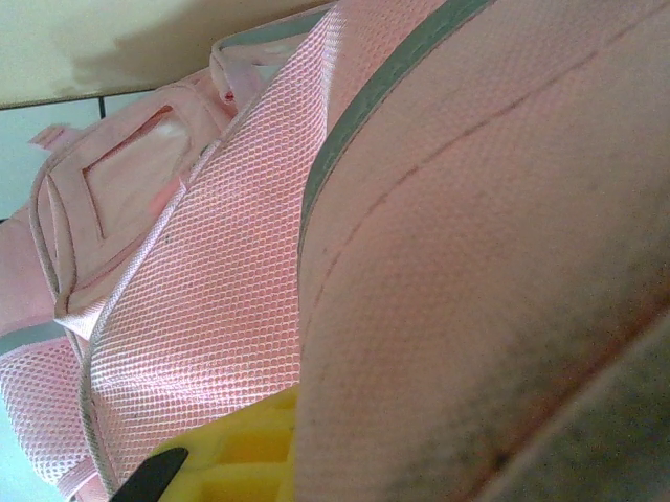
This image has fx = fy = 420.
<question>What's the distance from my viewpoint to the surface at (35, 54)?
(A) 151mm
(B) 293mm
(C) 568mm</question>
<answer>(B) 293mm</answer>
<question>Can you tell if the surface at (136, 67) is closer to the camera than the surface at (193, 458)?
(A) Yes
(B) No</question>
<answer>(B) No</answer>
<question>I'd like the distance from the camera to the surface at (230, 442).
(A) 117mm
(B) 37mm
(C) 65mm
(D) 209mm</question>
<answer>(C) 65mm</answer>
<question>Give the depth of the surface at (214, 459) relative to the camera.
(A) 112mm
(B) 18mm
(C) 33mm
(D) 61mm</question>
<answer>(D) 61mm</answer>
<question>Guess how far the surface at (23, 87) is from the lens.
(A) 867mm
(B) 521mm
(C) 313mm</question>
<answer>(C) 313mm</answer>
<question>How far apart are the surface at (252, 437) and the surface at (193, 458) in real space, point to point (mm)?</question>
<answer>10mm</answer>
